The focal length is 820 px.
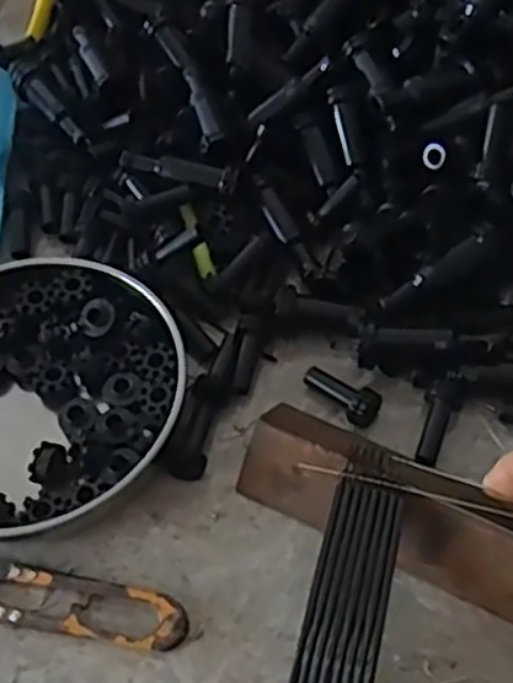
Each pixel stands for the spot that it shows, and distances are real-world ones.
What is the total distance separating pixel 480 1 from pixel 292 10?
124 millimetres

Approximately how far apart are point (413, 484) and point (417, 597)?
0.157ft

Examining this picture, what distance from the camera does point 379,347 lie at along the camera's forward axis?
385 mm

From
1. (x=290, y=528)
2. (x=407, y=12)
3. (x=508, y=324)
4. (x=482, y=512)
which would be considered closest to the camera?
(x=482, y=512)

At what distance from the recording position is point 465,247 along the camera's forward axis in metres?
0.400

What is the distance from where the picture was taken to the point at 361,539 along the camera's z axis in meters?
0.331

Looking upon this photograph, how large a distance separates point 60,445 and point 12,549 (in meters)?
0.049

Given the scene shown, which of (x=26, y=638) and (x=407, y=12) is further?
(x=407, y=12)

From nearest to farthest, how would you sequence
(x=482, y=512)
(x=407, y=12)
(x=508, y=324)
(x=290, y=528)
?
1. (x=482, y=512)
2. (x=290, y=528)
3. (x=508, y=324)
4. (x=407, y=12)

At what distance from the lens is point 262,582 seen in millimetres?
351

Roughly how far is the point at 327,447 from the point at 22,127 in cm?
28.9

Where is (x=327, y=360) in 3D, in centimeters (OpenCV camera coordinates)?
(3.6, 1.0, 41.3)

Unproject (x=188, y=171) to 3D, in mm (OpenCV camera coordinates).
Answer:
(-36, -92, 448)

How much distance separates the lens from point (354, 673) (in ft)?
1.028

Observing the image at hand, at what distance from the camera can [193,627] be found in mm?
342

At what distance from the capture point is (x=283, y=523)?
36.6 centimetres

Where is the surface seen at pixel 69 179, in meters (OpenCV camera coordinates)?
(-0.105, -0.091, 0.471)

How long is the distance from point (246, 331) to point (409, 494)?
11.9cm

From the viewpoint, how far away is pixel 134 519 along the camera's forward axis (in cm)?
36.9

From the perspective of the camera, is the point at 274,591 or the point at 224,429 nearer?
the point at 274,591

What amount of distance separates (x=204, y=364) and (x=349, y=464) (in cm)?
9.8

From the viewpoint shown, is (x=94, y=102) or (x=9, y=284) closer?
(x=9, y=284)

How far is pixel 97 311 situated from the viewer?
0.405 metres
